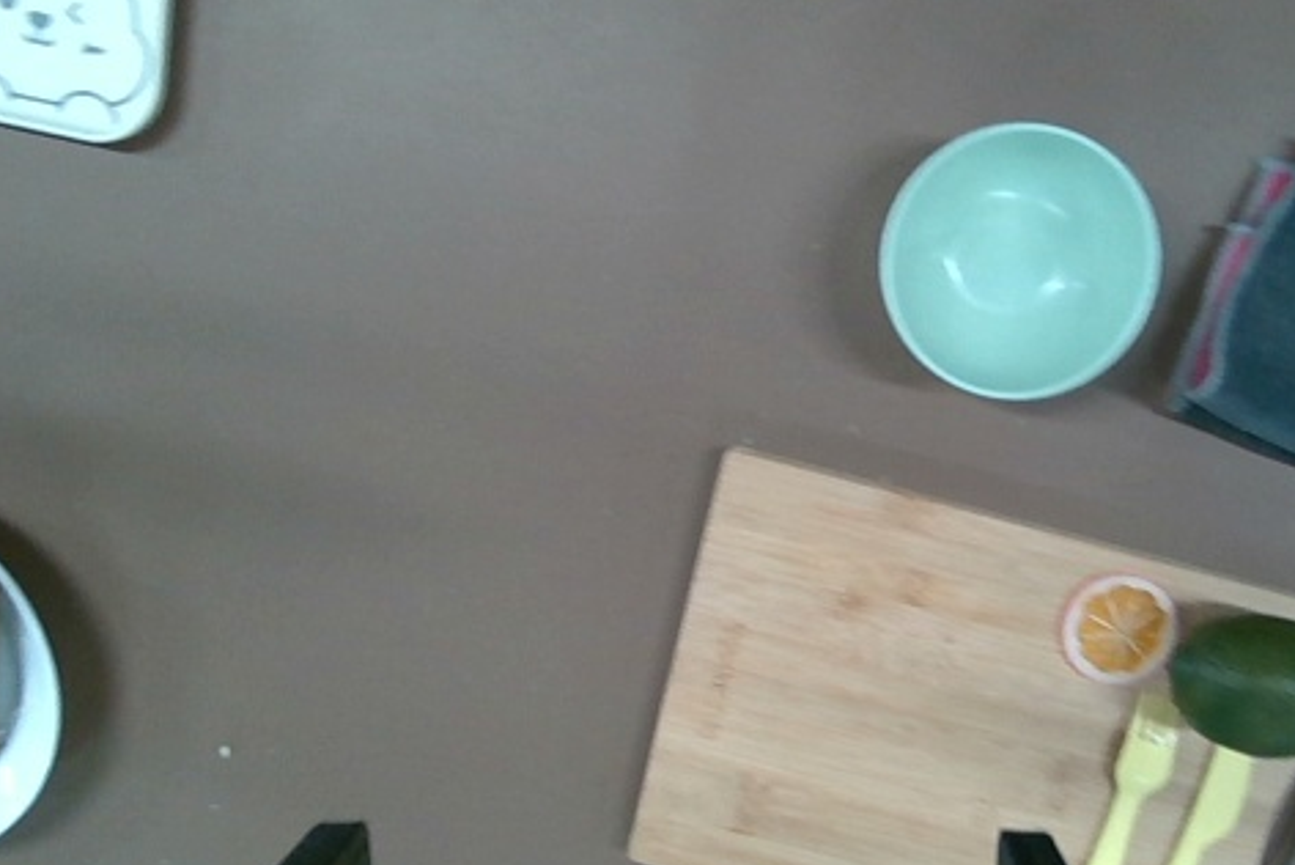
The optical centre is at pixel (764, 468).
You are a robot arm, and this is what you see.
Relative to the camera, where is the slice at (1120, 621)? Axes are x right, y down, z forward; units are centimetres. [17.8, 7.7, 52.9]
